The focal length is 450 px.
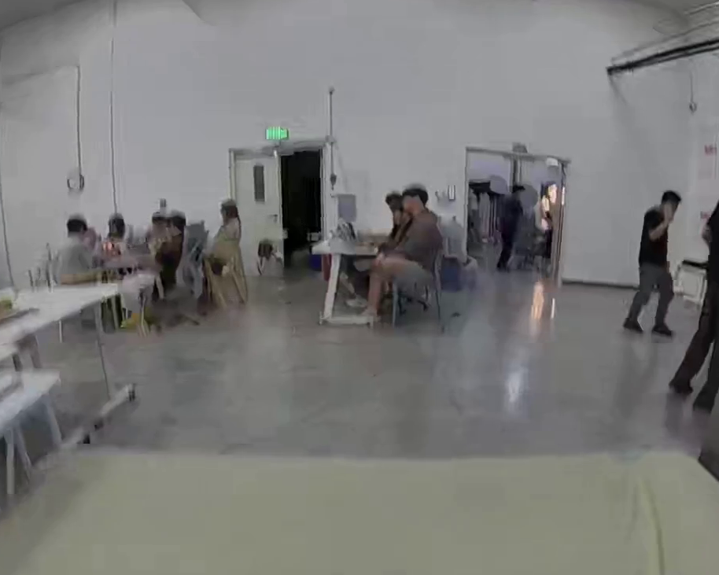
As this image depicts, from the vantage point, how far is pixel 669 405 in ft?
8.66

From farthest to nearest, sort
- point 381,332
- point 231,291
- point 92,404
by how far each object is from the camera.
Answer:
point 231,291 → point 381,332 → point 92,404

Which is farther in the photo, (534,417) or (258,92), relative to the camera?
(258,92)

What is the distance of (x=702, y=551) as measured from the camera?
0.68 meters

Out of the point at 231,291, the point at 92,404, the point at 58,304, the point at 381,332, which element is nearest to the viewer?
the point at 58,304

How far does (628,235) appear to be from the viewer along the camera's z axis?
270.54 inches

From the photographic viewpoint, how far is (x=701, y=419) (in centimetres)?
240.2

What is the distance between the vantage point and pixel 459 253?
6329mm

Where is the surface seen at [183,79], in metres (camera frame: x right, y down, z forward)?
(-2.658, -3.370, 6.340)

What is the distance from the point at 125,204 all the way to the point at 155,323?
3.27 m

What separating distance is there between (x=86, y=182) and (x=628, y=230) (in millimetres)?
9026

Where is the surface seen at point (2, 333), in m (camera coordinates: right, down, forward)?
(-1.570, 0.105, 1.576)

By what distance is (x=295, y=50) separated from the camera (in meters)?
6.33

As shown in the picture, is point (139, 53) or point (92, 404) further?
point (139, 53)

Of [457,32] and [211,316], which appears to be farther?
[457,32]

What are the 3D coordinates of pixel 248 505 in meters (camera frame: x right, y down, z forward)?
(-0.260, 0.490, 0.918)

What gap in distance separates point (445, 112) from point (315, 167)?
2125mm

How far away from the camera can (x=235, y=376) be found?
302.6 cm

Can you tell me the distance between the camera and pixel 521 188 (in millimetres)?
6838

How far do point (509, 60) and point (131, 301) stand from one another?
6.28 meters

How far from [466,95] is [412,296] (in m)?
3.69

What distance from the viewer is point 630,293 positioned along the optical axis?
685.3 cm

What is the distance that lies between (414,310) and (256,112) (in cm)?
392.9
